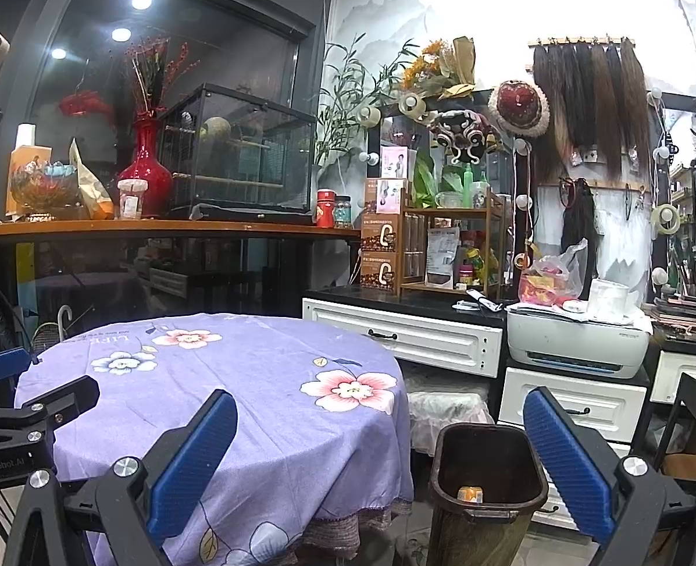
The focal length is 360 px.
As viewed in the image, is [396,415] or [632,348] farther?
[632,348]

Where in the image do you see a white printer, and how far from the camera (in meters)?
[577,344], 0.769 meters

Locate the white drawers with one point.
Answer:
(571, 402)

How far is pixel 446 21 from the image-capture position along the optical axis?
1.357 m

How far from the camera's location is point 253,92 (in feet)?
5.701

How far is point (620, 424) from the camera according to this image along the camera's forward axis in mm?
713

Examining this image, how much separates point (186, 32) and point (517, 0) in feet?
5.212

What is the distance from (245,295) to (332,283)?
21.67 inches

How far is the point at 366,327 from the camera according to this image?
1230 millimetres

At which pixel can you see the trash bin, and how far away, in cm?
(481, 512), 44.1 cm

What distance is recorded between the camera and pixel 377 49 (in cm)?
155.8

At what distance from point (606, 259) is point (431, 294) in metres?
0.688

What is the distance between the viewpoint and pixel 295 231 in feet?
4.513

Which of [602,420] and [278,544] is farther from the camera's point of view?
[602,420]

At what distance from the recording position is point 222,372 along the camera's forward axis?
0.589m

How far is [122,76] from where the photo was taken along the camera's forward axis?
3.867ft

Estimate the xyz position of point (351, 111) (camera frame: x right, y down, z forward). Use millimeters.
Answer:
(4, -857, 1657)

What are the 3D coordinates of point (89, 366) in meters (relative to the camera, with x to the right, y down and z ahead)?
(-0.492, 0.152, 0.532)

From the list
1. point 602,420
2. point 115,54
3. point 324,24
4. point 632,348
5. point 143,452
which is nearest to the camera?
point 143,452

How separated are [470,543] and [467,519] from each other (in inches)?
3.01
